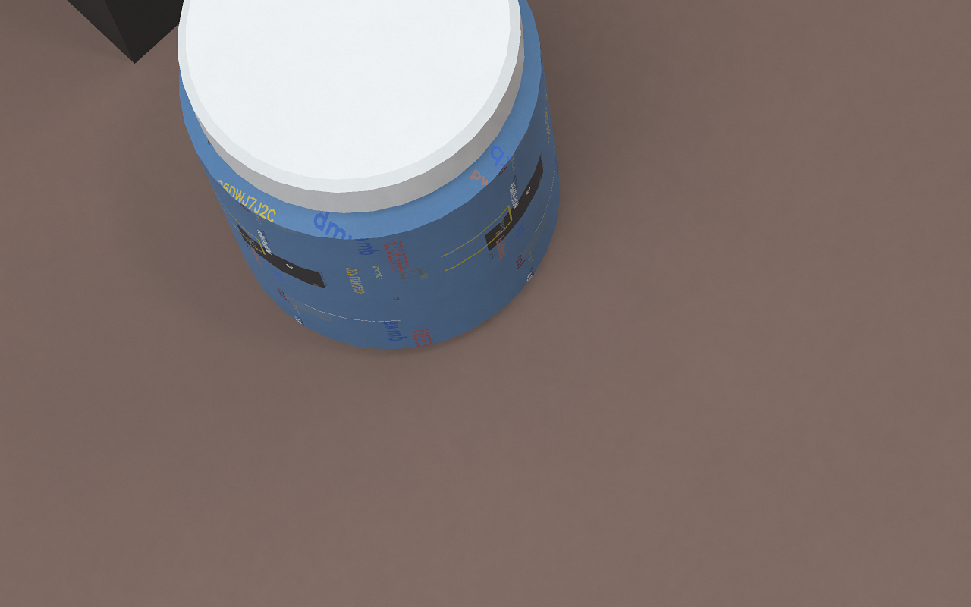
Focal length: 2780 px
Say the depth of the jar near (376,156). In cm, please. Answer in JSON. -> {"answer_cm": 55}
For this image, determine the depth of the point at (203,164). In cm, please. Answer in JSON. -> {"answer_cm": 58}
How far is the point at (695,457) from me, looking through this camera, in cm? Answer in JSON. -> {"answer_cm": 63}
From where this photo was taken, how far away is the point at (557,193), in cm? Answer in JSON. -> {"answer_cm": 64}
From this vantage point, how far off is the point at (223,149), in cm? Answer in JSON. -> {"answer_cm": 56}
How far is the jar near (376,156) to the point at (203,164), in cm? Answer in JSON. -> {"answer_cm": 5}
If I'm looking through this camera, how far away is the point at (84,502), in cm? Answer in JSON. -> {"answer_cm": 63}
What is the true 3D distance from the point at (695,457) to the point at (84,502), in cm? Answer in JSON. -> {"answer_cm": 14}
